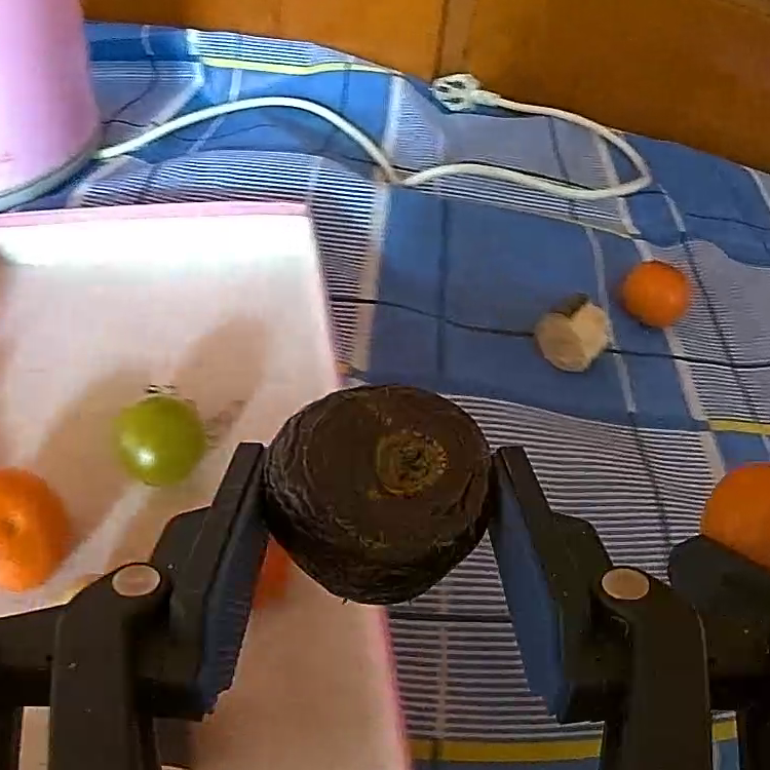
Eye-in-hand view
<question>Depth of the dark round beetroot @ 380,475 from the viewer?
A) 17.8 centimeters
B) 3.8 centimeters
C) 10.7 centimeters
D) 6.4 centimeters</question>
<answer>C) 10.7 centimeters</answer>
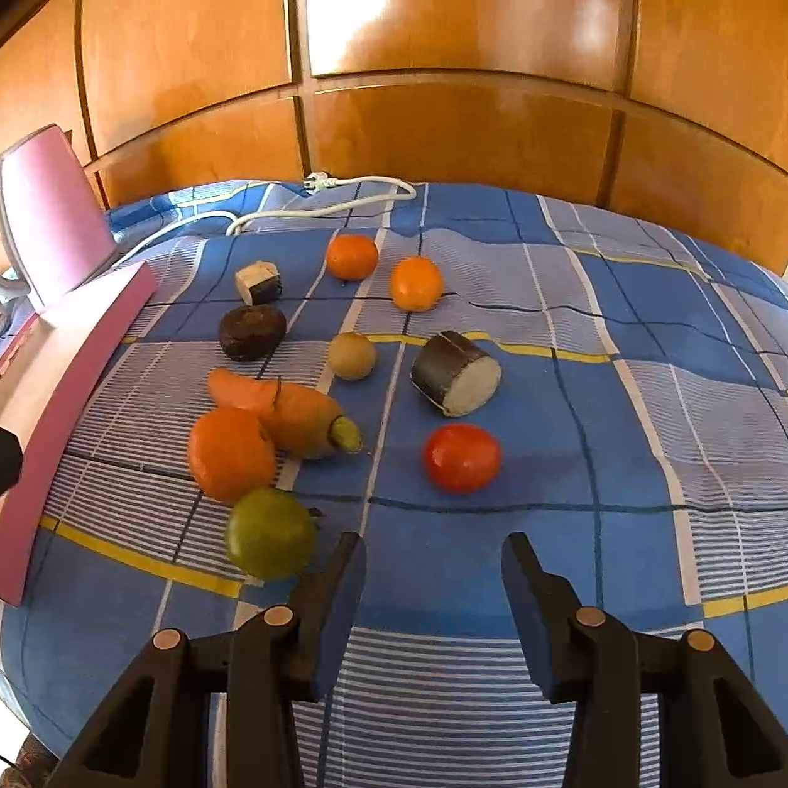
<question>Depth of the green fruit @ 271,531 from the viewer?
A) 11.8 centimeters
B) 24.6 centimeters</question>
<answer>A) 11.8 centimeters</answer>
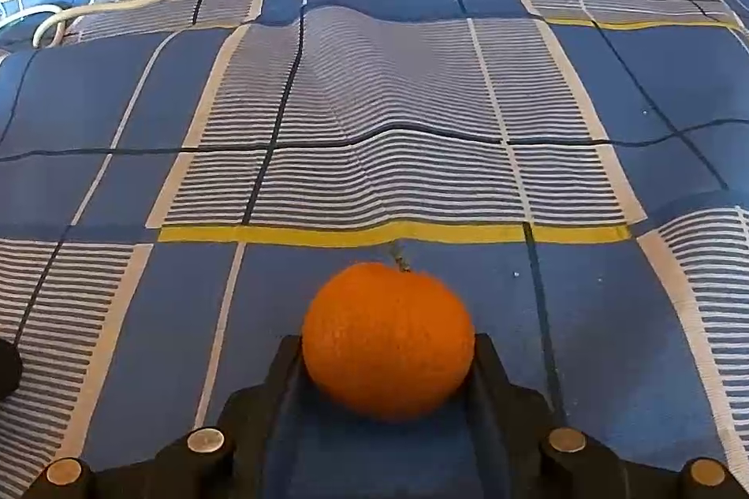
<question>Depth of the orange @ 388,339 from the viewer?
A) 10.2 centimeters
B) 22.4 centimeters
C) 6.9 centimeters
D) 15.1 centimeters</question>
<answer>A) 10.2 centimeters</answer>
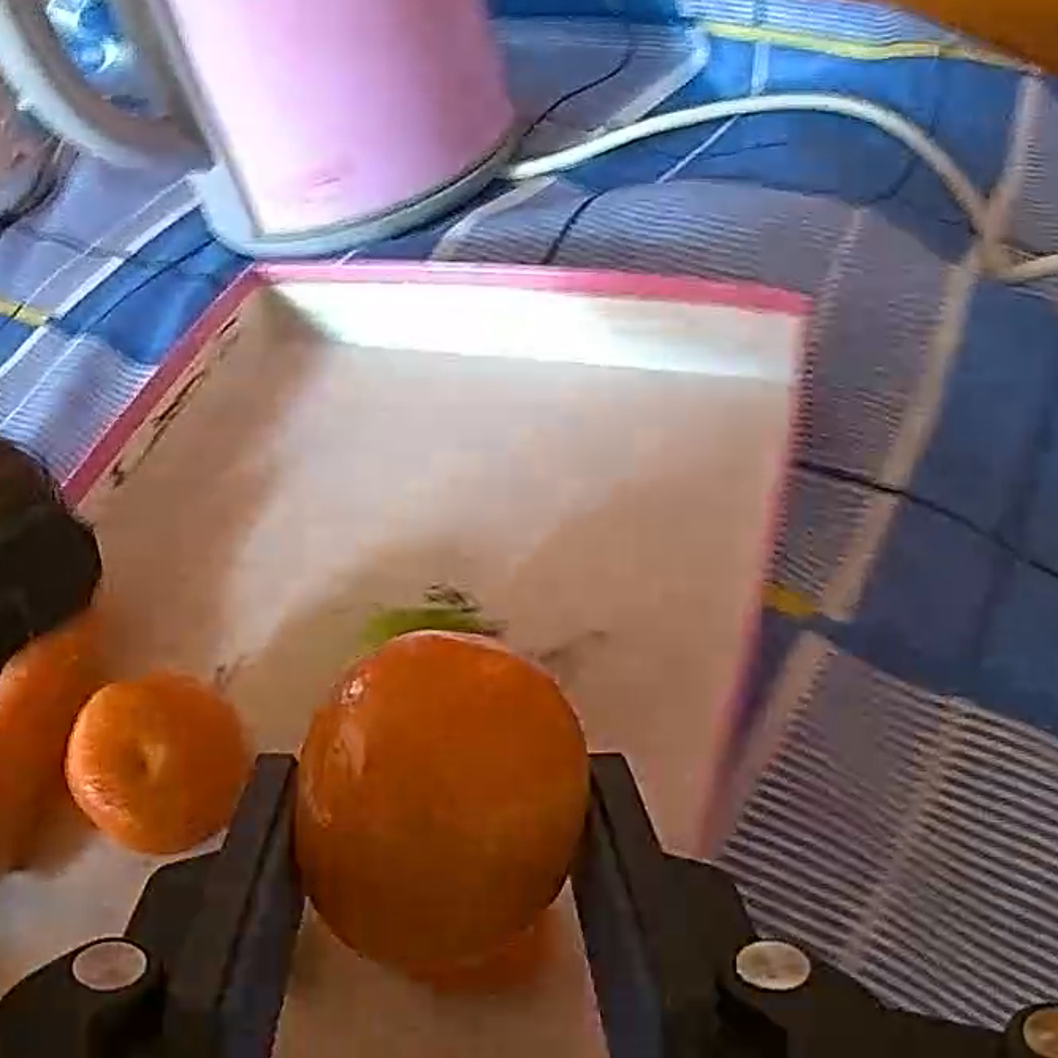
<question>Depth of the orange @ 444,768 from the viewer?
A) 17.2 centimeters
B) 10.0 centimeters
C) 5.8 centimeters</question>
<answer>B) 10.0 centimeters</answer>
